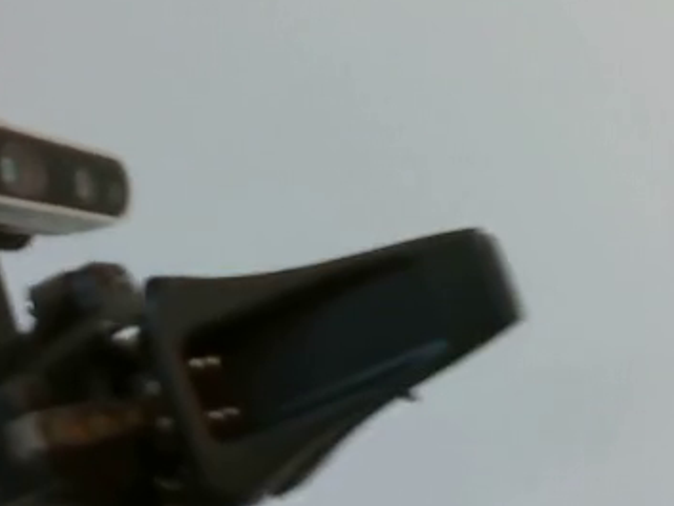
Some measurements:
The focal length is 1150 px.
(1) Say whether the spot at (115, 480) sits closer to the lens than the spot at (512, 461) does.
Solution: yes
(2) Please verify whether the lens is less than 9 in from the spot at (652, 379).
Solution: no
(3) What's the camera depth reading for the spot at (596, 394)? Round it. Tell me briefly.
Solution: Depth: 22 in.
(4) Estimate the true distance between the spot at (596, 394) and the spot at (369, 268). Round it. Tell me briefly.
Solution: ~14 in
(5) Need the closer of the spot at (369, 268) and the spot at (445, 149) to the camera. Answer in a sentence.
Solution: The spot at (369, 268) is closer to the camera.
